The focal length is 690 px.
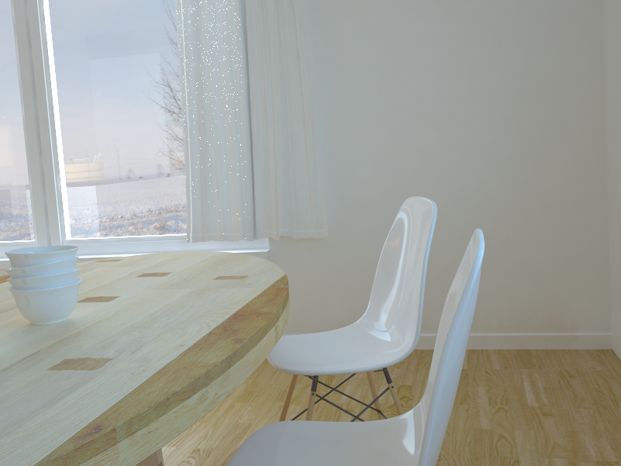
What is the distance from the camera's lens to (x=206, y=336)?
128cm

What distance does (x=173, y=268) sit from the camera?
2.11 m

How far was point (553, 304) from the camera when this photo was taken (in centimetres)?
342

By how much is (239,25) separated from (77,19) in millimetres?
1047

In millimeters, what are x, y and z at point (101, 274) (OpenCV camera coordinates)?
(-634, 127, 2082)

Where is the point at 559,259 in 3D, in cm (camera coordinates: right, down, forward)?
(122, 13, 339)

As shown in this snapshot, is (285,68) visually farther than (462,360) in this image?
Yes

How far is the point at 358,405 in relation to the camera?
2.87m

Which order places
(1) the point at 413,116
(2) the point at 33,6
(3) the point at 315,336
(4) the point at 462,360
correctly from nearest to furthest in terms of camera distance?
(4) the point at 462,360, (3) the point at 315,336, (1) the point at 413,116, (2) the point at 33,6

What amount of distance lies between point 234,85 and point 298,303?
1.20 m

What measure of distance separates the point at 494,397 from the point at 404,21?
1837 mm

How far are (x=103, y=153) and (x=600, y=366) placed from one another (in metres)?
2.84

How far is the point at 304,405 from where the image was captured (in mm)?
2899

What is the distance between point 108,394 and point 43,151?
3.31m

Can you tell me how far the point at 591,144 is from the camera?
10.8ft

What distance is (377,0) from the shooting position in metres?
3.41

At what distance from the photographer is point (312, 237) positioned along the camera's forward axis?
3.55 m

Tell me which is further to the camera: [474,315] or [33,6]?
[33,6]

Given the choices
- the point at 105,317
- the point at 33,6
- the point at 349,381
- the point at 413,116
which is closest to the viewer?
the point at 105,317

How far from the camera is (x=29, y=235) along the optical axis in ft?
13.5

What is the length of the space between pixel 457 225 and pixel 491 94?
668 mm

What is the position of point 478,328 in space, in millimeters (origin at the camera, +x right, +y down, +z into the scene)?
(855, 484, 3517)

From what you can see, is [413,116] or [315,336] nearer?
[315,336]
